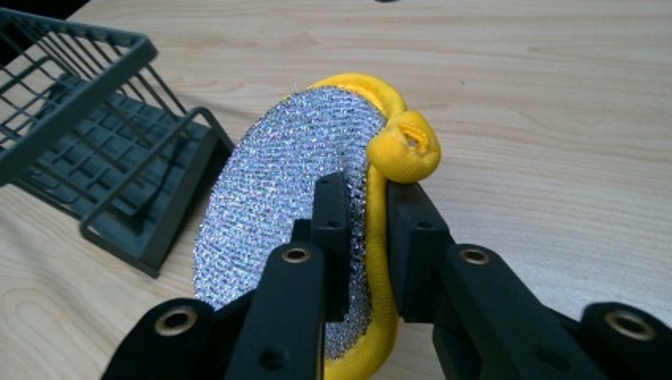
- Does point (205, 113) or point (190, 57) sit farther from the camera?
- Probably point (190, 57).
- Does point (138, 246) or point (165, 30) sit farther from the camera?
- Probably point (165, 30).
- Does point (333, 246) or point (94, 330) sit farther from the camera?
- Probably point (94, 330).
